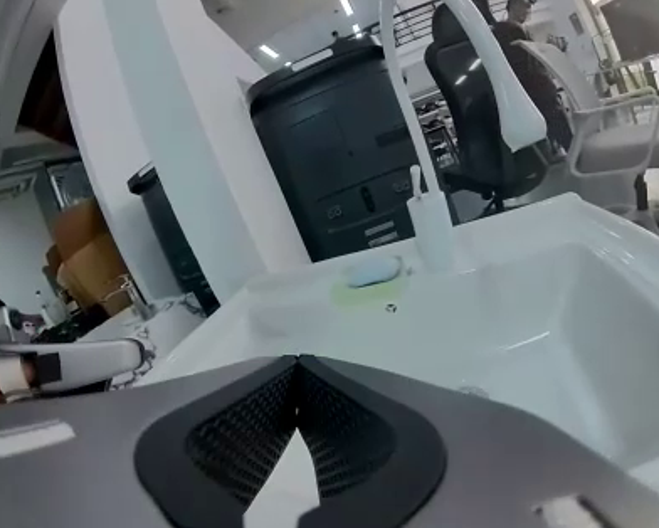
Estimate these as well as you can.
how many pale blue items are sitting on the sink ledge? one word One
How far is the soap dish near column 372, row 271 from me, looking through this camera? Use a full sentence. Seen from the camera, the soap dish near column 372, row 271 lies at a depth of 17 inches.
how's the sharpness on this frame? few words a bit soft overall
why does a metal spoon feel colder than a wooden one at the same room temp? Metal conducts heat away from your hand faster than wood does.
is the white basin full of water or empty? The basin looks empty.
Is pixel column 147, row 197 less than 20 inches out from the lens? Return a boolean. false
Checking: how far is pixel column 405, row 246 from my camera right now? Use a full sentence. Pixel column 405, row 246 is at a depth of 18 inches.
